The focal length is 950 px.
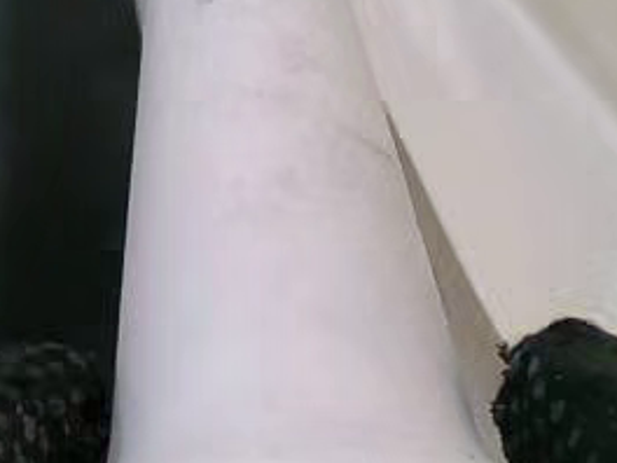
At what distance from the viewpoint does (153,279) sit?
94 mm

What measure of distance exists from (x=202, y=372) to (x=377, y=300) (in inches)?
0.71

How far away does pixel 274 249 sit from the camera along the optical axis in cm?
9.1

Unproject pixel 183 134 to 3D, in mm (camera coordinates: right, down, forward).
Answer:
(-15, -11, 111)

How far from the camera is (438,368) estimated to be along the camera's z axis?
0.08 m

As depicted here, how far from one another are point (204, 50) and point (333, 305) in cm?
5.4

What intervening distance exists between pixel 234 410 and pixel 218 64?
0.06 m

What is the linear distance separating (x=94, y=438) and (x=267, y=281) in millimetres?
22

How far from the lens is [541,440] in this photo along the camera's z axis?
0.08 m

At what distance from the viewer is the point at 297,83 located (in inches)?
4.60

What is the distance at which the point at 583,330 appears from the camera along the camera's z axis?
87 millimetres

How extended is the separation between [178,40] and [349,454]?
81 mm

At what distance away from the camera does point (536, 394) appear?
0.281 feet

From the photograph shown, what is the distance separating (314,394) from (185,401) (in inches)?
0.42

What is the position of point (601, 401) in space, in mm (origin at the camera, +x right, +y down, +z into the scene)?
(23, 14, 76)

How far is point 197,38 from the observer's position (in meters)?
0.13

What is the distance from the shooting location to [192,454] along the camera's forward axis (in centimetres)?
6.9

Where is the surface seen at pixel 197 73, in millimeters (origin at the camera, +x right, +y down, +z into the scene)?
(-14, -20, 122)
